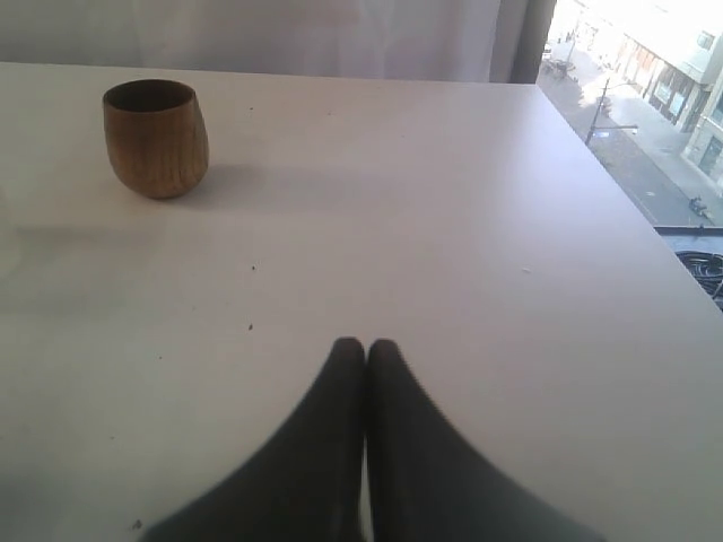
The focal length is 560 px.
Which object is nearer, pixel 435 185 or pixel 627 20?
pixel 435 185

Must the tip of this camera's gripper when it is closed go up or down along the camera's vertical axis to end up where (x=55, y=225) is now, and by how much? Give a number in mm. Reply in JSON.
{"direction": "up", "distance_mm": 49}

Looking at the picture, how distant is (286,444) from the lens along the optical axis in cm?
7.7

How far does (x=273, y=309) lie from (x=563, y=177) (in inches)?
12.54

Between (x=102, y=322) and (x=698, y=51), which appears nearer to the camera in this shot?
(x=102, y=322)

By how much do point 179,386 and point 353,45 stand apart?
55.1 centimetres

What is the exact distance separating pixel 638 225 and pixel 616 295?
108 mm

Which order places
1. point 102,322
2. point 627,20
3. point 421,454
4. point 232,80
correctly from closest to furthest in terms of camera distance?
point 421,454 < point 102,322 < point 232,80 < point 627,20

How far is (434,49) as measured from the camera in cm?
74.2

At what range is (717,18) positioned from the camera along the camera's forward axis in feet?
6.515

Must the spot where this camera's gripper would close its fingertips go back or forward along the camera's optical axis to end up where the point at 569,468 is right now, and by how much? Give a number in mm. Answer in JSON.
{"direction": "forward", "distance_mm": 162}

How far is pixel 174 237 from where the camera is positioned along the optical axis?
1.384 feet

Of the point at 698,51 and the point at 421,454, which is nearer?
the point at 421,454

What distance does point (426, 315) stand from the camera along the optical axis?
1.203 feet

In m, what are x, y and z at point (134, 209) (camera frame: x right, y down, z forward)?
(-0.181, -0.029, 0.450)

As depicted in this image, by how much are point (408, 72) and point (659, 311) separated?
1.606 feet

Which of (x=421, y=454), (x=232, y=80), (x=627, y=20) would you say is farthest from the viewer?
(x=627, y=20)

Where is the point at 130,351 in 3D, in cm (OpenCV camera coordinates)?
(-13.5, 6.2, 32.9)

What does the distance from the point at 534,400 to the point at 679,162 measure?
2.157 metres

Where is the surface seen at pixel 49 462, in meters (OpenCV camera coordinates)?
(-0.150, 0.104, 0.271)

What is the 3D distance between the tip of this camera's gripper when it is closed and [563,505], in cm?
19.5

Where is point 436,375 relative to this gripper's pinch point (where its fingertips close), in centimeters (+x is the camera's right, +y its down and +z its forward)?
(4.3, 4.2, 20.6)

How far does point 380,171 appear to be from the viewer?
525mm

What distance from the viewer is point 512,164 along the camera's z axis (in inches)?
21.65

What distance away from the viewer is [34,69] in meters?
0.692

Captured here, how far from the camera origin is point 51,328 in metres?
0.341

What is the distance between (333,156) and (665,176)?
188.2cm
